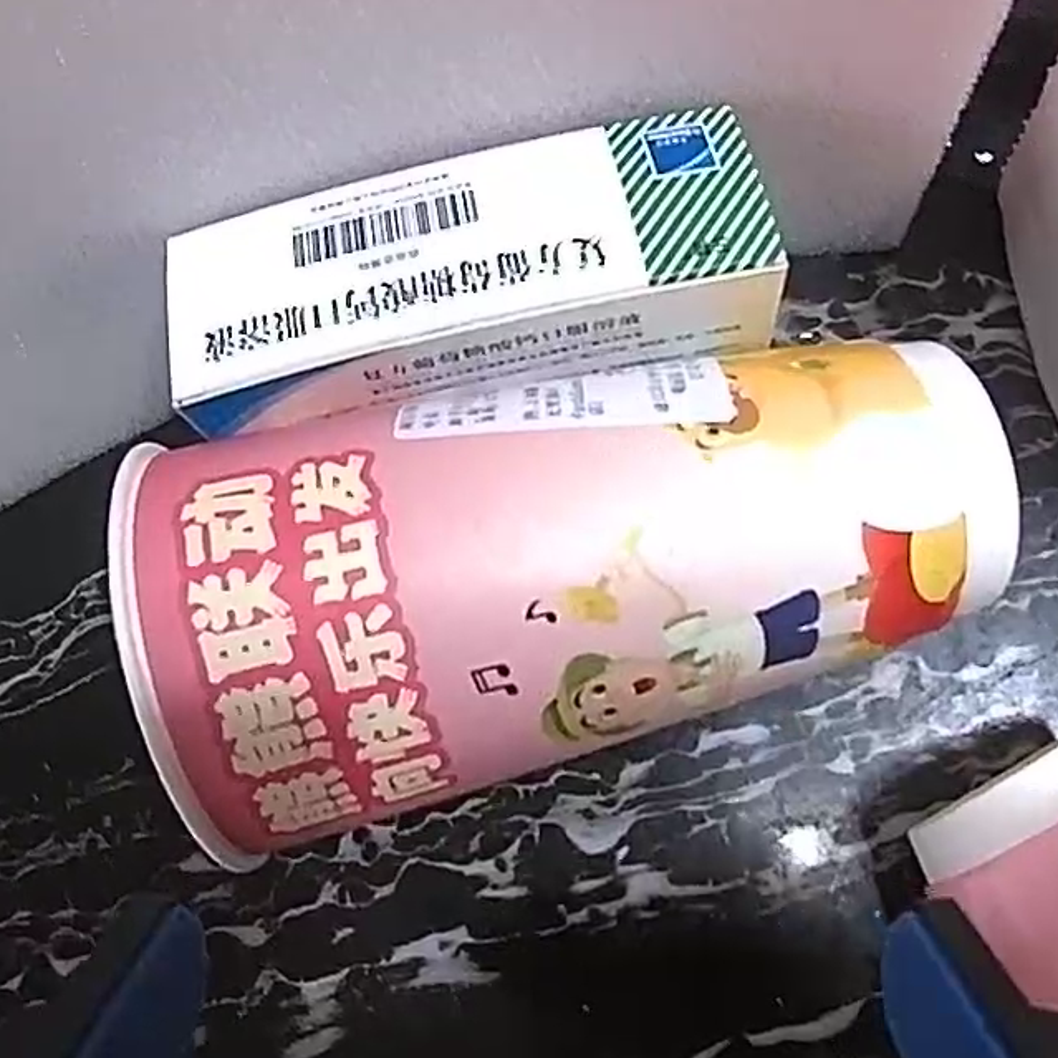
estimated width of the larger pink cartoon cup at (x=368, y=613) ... 6.9 cm
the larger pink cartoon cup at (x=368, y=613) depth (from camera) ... 16.7 cm
